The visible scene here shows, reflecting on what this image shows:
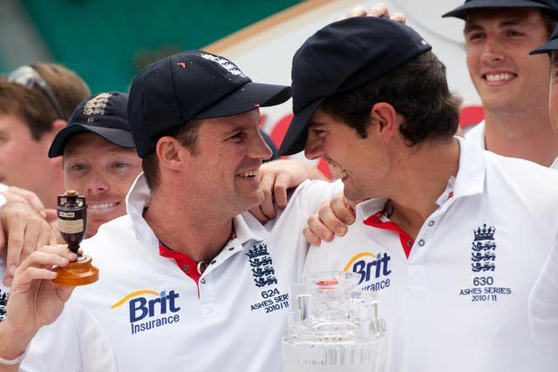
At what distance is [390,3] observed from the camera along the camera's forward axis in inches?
359

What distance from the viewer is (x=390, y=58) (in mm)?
5133

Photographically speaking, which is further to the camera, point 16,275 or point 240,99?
point 240,99

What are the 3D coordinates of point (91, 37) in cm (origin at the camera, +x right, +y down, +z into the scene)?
(-130, -103, 1145)

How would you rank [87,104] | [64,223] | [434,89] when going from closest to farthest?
1. [64,223]
2. [434,89]
3. [87,104]

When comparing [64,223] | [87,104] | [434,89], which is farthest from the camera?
[87,104]

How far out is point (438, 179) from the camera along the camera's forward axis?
5.29 metres

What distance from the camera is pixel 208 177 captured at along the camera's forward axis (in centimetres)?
584

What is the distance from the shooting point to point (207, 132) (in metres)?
5.78

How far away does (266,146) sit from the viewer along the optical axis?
5.83 meters

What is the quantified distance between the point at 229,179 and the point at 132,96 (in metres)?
0.47

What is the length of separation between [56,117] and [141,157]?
3.23 m

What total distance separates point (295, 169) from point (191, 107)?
776mm

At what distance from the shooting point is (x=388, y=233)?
537 centimetres

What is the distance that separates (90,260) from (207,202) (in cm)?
118

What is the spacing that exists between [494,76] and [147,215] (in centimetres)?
230

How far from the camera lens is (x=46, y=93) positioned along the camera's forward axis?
9.20 metres

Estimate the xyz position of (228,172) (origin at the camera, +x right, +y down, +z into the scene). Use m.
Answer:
(-0.18, -0.05, 5.80)

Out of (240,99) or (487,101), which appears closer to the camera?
(240,99)

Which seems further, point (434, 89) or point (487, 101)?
point (487, 101)

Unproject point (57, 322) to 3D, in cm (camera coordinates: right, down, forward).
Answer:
(-71, 44, 529)

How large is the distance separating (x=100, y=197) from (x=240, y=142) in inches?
63.8

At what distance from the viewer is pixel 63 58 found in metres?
11.9
